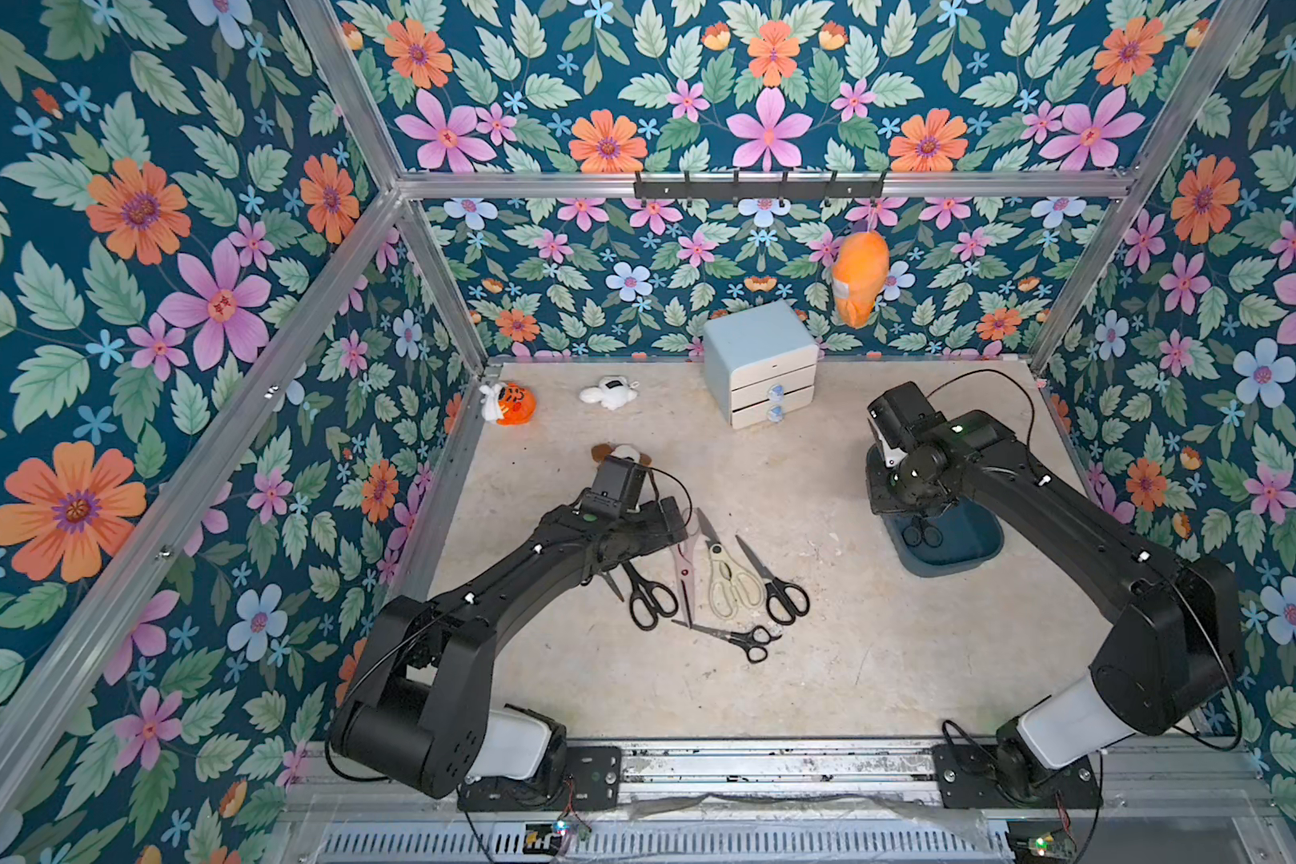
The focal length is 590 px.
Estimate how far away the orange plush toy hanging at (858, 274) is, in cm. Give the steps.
Edges: (839, 314), (878, 235)
Actual span ≈ 14.8 cm
Apparent span = √((878 − 839)² + (314 − 235)²) = 88 px
Depth = focal length × actual span / apparent span = 590 × 14.8 / 88 = 99.2 cm
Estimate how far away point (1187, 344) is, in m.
0.87
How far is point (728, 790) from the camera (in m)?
0.75
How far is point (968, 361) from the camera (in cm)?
124.2
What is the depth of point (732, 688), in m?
0.83
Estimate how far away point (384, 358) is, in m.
0.96
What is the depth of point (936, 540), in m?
0.96
